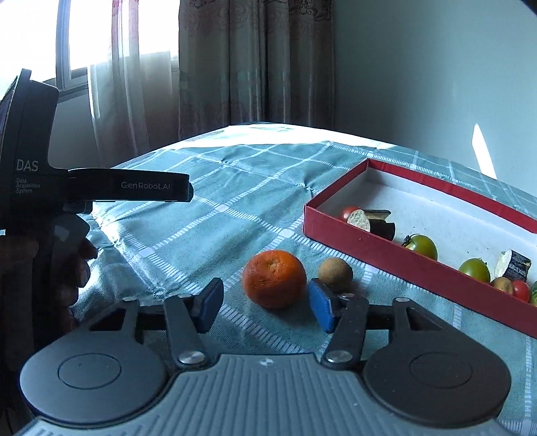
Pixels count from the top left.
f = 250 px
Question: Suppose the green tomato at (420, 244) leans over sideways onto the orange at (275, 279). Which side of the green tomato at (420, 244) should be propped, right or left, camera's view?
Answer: left

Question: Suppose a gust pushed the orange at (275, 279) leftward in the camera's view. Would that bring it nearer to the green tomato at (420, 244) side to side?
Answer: no

